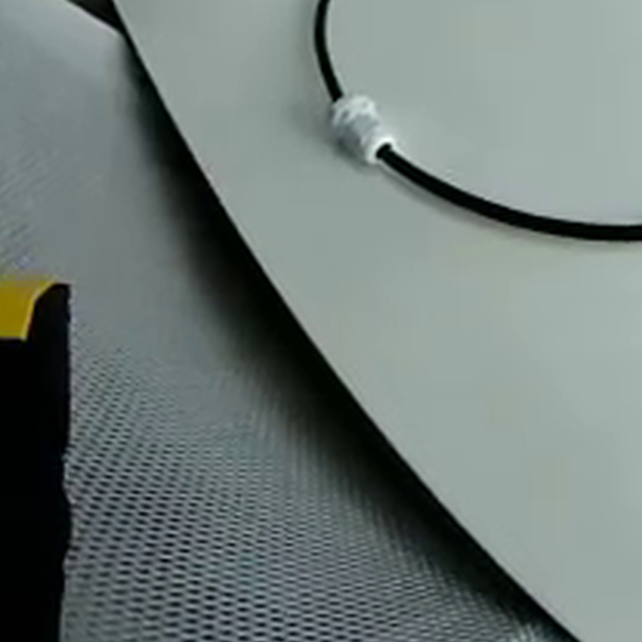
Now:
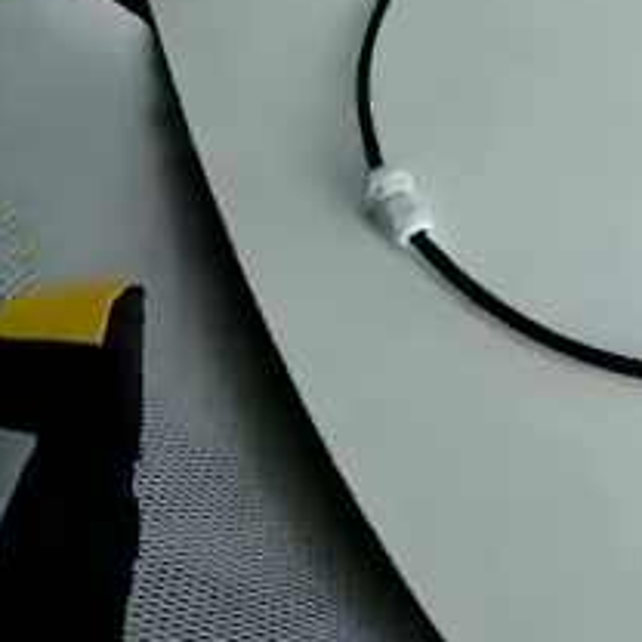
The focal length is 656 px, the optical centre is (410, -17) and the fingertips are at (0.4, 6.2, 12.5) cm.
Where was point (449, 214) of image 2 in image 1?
[408, 131]
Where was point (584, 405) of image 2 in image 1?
[549, 273]
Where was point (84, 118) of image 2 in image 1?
[69, 108]
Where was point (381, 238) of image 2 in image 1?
[350, 161]
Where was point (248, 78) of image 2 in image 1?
[216, 54]
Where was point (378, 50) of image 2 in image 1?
[332, 5]
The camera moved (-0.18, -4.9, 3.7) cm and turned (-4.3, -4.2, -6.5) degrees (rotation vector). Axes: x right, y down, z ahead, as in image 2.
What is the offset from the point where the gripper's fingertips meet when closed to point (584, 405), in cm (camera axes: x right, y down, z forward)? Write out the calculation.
Same point in image 1: (549, 273)
Lens distortion: too large to triangulate
Depth ≈ 18.5 cm
Right of the camera ≈ 6.0 cm
Down from the camera ≈ 14.5 cm
From the fingertips = (right, down, depth) - fingertips = (6.0, 14.5, 18.5) - (0.4, 6.2, 12.5) = (5.6, 8.3, 6.0) cm
If I closed now, would that point be between the fingertips? no
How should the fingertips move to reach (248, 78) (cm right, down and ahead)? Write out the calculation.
Same point in image 1: (216, 54)
Lens distortion: small
With the camera's turn undone = (216, 54) rotated by (4.3, 4.2, 6.5) degrees = (264, -15)
Shift in y = -15 - 78 = -93 px
Pixels from centre = -15 - (-17) = 2 px
Depth = (focal length × move down - pixels from centre × move ahead) / shift = (656 × (-4.9) - 2 × 3.7) / (-93) = (-3214.4 - 7.4) / (-93) = -3221.8 / (-93) = 34.6 cm
Right of the camera ≈ -8.8 cm
Down from the camera ≈ 5.2 cm
From the fingertips = (right, down, depth) - fingertips = (-8.8, 5.2, 34.6) - (0.4, 6.2, 12.5) = (-9.2, -1.0, 22.1) cm
If I closed now, would that point be between the fingertips? no
